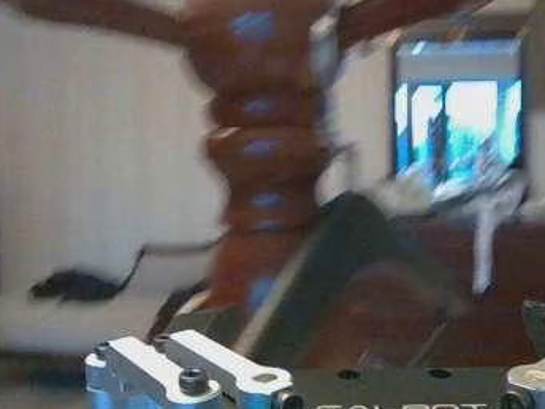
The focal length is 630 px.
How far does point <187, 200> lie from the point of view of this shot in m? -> 3.64 m
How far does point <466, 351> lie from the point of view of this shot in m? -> 2.84 m
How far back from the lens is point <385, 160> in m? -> 3.28 m
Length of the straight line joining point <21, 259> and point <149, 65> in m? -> 1.41 m
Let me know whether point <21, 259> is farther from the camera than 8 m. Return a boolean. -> false
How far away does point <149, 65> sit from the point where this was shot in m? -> 3.61 m
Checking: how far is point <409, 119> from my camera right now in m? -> 3.23 m
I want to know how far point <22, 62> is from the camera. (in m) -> 3.82 m
